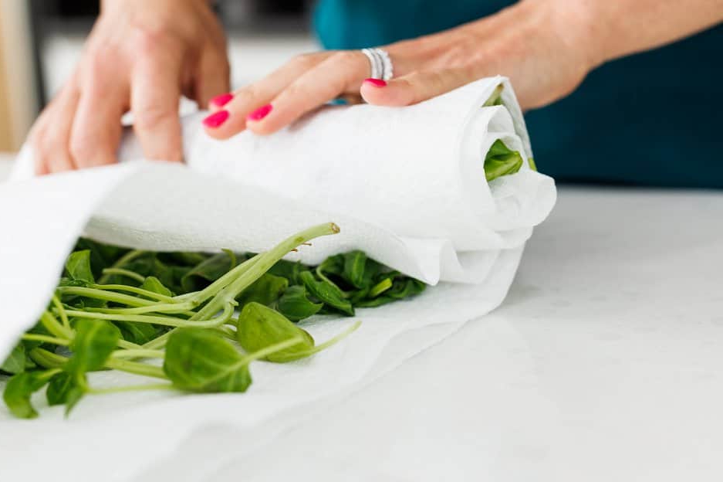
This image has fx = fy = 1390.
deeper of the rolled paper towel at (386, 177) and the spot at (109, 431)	rolled paper towel at (386, 177)
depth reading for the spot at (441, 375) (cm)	57
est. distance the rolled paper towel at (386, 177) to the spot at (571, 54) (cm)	18
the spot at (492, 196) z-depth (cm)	64
